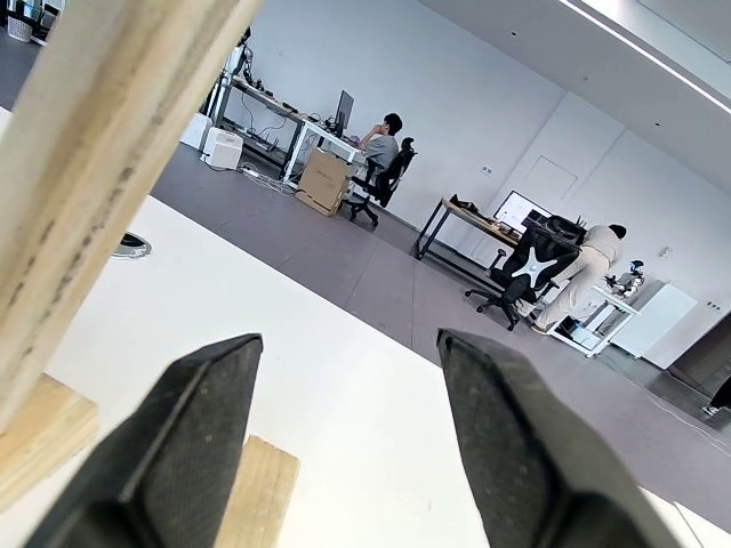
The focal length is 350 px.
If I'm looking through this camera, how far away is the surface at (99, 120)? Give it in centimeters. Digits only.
8.1
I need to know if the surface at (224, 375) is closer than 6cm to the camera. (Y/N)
N
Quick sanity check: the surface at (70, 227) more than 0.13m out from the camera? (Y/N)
N
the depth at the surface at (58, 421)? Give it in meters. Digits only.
0.150
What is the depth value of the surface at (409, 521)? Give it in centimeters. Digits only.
22.7
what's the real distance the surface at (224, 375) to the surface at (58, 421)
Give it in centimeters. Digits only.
13.0
